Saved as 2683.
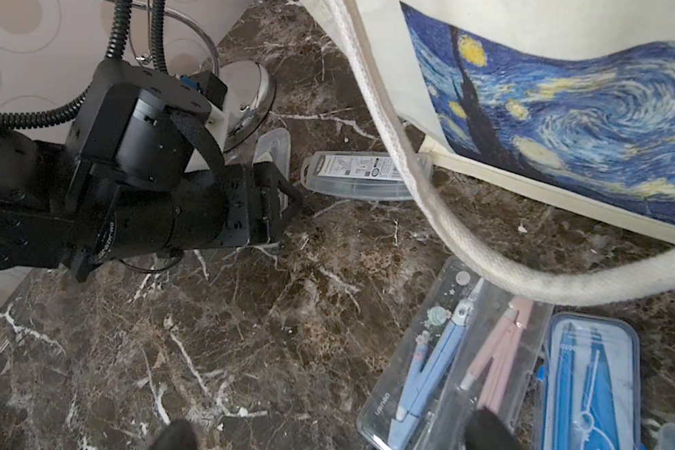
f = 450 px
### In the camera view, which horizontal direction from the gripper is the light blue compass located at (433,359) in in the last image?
Right.

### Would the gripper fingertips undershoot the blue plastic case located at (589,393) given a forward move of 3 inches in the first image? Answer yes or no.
Yes.

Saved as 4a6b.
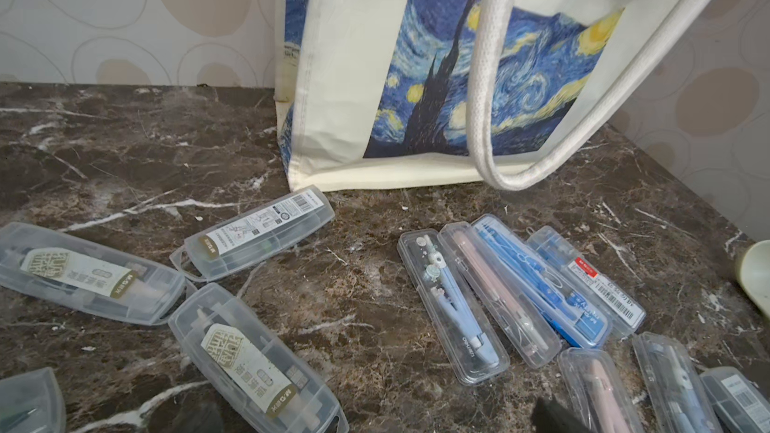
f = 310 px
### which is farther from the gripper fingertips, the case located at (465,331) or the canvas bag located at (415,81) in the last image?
The canvas bag.

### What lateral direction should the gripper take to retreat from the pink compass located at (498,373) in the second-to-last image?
Left.

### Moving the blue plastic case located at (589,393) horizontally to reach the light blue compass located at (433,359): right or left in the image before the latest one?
Left.

